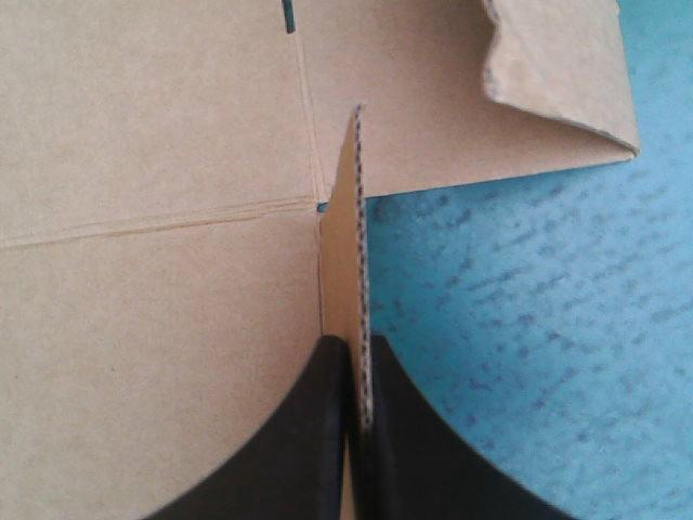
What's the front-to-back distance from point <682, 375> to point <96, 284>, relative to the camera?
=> 2.5 cm.
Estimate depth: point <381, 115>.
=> 17.9 cm.
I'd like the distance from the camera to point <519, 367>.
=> 16.9 cm.
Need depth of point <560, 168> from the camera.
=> 17.0 cm.
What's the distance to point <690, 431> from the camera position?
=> 16.2 cm.
